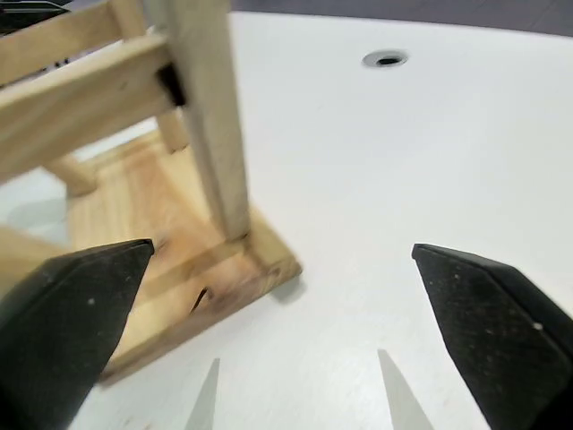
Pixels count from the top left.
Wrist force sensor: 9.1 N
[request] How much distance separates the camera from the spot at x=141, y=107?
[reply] 93 mm
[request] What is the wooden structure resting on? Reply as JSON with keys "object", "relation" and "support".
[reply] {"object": "wooden structure", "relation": "on", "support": "white surface"}
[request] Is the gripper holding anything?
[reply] No, there is nothing held between the gripper's fingers.
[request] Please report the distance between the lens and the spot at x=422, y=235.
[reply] 185 mm
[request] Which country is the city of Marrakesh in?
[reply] Marrakesh is in Morocco.
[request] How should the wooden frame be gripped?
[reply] Grip it gently but firmly by one of its solid wooden bars, keeping it level as it's lifted.
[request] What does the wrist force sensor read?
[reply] 9.1 N
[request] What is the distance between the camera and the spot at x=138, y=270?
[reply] 90 mm
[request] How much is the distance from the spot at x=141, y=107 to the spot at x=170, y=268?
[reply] 108 mm
